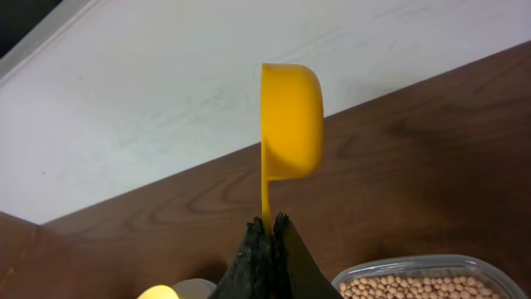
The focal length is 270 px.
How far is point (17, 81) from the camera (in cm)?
45.9
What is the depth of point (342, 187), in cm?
41.1
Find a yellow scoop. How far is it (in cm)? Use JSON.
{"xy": [292, 98], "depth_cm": 11.2}
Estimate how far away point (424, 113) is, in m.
0.412
